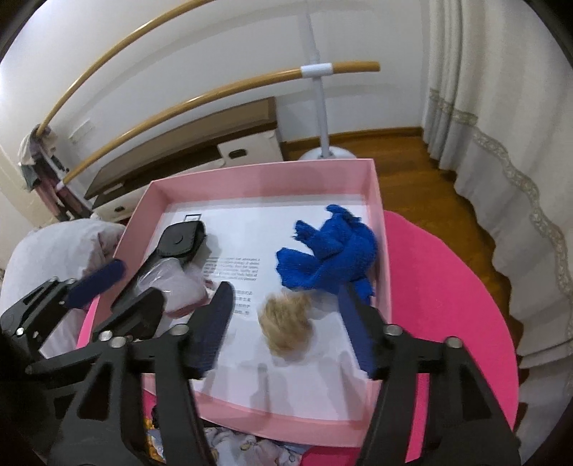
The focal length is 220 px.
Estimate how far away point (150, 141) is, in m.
1.188
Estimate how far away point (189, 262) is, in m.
0.221
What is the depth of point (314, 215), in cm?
23.1
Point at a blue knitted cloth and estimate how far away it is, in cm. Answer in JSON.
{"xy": [345, 248], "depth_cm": 15.3}
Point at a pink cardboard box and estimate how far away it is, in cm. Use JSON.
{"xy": [315, 400], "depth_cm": 13.2}
